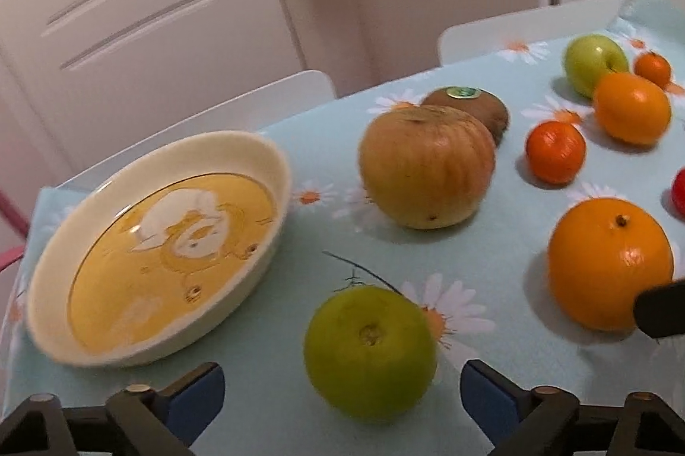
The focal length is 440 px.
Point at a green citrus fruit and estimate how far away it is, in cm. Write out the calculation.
Pixel: (371, 353)
Edges: (309, 323), (430, 383)
Apparent span = √((430 - 309)² + (383 - 323)²) = 135 px
Physical span ≈ 5.2 cm
Distance from the camera = focal length × physical span / apparent span = 440 × 5.2 / 135 = 16.9 cm
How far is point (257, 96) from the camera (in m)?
0.349
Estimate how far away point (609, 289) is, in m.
0.153
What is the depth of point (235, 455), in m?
0.185
